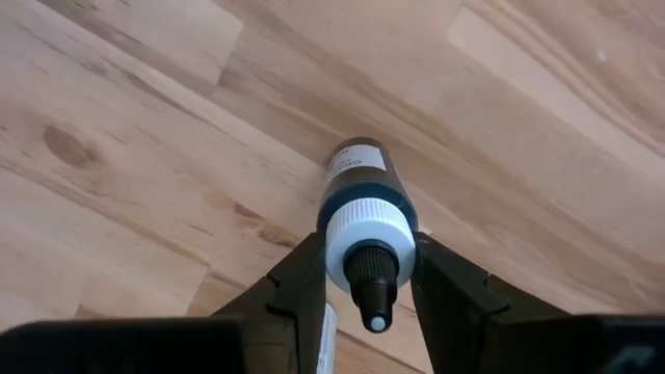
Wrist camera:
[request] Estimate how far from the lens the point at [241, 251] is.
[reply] The point at [241, 251] sits about 8.1 inches away.
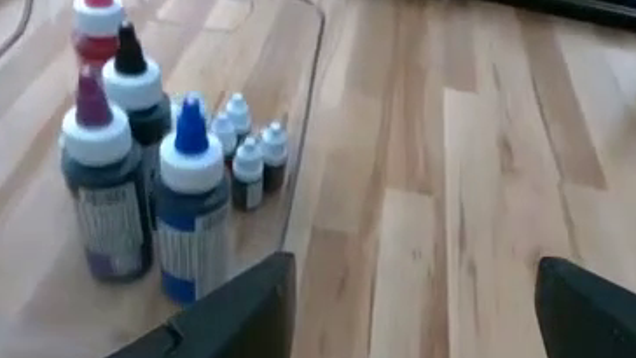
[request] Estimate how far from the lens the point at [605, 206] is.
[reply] The point at [605, 206] sits about 16.0 inches away.
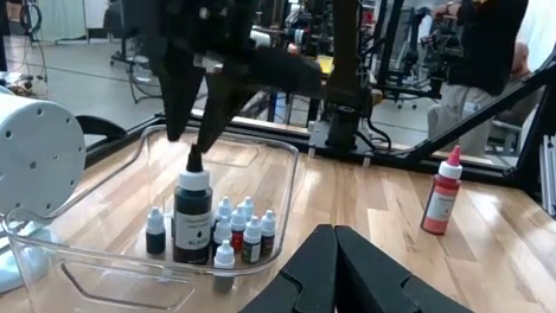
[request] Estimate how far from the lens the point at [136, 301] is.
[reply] The point at [136, 301] sits about 13.4 inches away.
